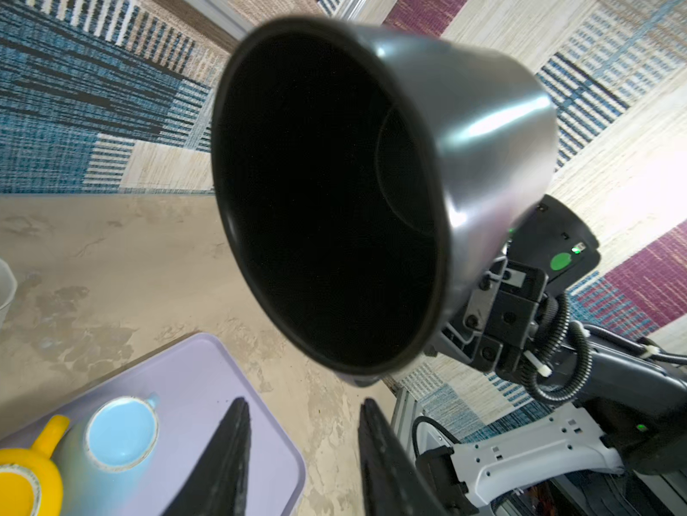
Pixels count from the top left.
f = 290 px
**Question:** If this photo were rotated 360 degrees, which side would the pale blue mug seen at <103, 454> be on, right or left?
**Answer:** Left

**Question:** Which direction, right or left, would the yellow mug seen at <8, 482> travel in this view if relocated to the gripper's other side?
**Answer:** Right

